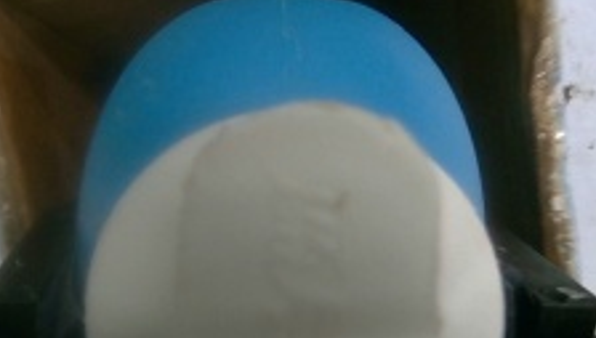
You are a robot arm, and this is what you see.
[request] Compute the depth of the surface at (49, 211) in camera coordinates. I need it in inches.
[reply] Approximately 4 inches.
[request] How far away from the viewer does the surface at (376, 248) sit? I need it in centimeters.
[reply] Roughly 7 centimeters from the viewpoint.
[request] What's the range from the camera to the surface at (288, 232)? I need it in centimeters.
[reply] 6 centimeters from the camera.
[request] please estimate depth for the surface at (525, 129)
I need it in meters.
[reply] The depth is 0.11 meters.
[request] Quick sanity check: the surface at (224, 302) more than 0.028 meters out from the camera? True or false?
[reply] true
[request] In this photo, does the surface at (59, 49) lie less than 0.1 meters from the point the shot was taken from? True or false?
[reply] false
